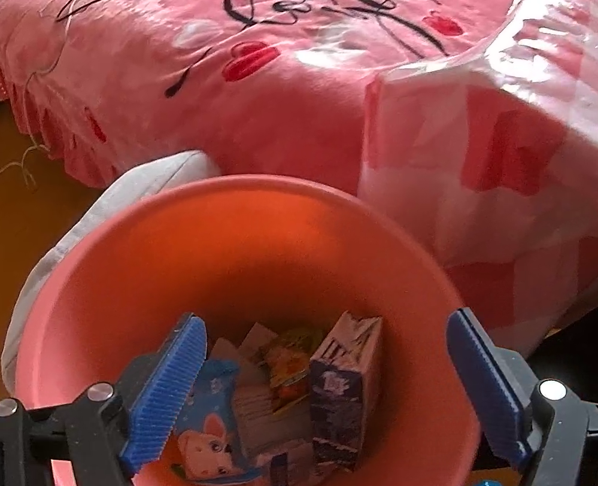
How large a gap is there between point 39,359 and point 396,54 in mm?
348

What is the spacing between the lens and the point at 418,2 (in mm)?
372

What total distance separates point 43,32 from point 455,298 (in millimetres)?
727

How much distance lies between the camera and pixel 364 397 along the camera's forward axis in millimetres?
201

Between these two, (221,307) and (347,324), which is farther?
(221,307)

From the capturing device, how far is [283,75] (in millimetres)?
274

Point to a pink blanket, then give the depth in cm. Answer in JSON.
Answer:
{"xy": [307, 8], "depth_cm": 35.4}

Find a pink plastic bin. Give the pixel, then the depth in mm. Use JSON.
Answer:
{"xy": [236, 260], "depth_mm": 247}

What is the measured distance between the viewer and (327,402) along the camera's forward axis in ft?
0.701

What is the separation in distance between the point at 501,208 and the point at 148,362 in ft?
0.589

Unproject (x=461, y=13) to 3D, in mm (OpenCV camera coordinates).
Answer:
(202, -288, 362)

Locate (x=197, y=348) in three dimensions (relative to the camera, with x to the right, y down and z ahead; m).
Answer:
(-0.032, 0.033, 0.109)

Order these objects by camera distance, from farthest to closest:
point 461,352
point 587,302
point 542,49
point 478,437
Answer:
point 587,302, point 542,49, point 478,437, point 461,352

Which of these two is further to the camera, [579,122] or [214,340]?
[214,340]

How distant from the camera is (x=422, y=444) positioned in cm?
17.1

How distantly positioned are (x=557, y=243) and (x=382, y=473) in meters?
0.184

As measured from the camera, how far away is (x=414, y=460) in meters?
0.168

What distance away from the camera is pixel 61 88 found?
44.1 centimetres

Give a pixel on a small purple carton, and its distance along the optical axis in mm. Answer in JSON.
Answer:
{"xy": [346, 391], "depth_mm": 200}

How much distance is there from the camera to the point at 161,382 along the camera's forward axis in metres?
0.085
